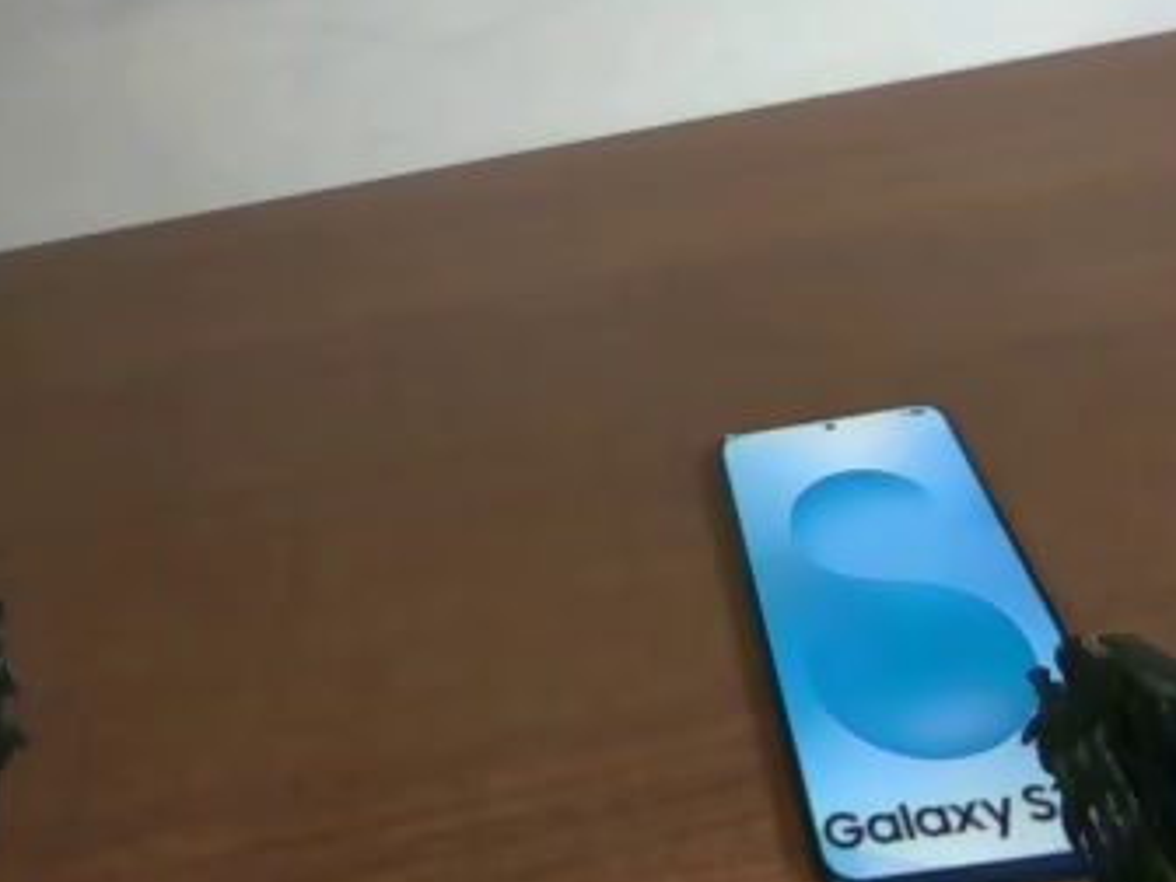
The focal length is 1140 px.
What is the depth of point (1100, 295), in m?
0.423
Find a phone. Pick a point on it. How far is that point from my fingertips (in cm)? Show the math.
Where the fingertips would meet: pixel (537, 684), depth ≈ 9.5 cm
Phone: pixel (901, 596), depth ≈ 31.0 cm
Ahead = object depth - fingertip depth = 31.0 - 9.5 = 21.5 cm
Right of the fingertips ≈ 9.7 cm
Down from the fingertips ≈ 5.2 cm
Straight-line distance = √(ahead² + right² + down²) = √(21.5² + 9.7² + 5.2²) = 24.2 cm
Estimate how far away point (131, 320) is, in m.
0.536
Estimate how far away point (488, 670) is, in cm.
31.9
